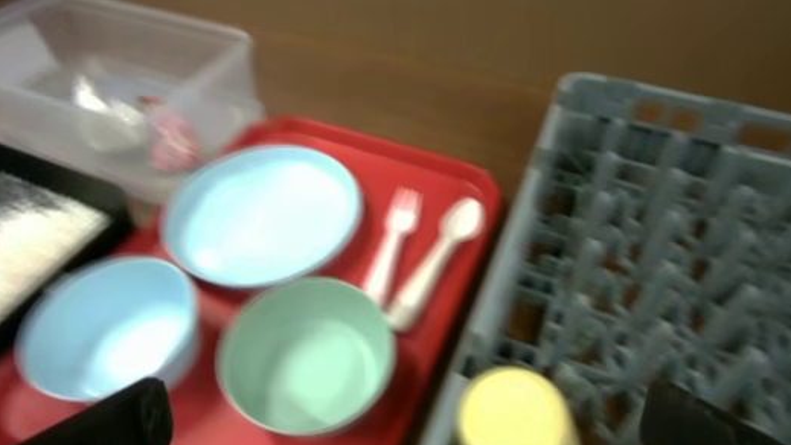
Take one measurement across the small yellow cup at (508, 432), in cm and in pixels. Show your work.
Real span: about 6.1 cm
Edge pixels: (456, 432), (575, 432)
Span in pixels = 575 - 456 = 119 px
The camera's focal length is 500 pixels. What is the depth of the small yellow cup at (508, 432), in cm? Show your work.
Depth = focal length * real span / span in pixels = 500 * 6.1 / 119 = 25.6 cm
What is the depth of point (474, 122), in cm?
60.7
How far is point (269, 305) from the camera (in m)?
0.379
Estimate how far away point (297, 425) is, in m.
0.349
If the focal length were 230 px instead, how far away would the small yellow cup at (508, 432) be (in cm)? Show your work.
Depth = focal length * real span / span in pixels = 230 * 6.1 / 119 = 11.8 cm
